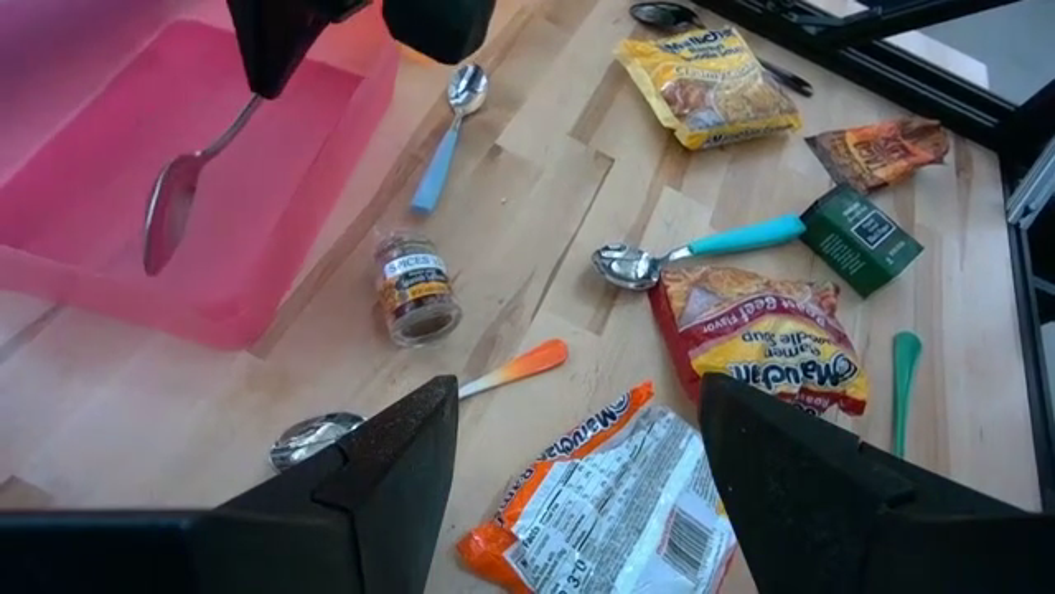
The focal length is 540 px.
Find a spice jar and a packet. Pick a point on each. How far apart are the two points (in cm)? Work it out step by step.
Spice jar: at (416, 296), depth ≈ 28.4 cm
Packet: at (749, 327), depth ≈ 32.3 cm
Offset across the image ≈ 19.4 cm
Depth offset = 32.3 − 28.4 = 3.9 cm
Total distance = √(offset across the image² + depth offset²) = √(19.4² + 3.9²) = 19.8 cm
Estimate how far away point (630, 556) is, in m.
0.24
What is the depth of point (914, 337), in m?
0.40
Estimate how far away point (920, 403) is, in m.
0.38
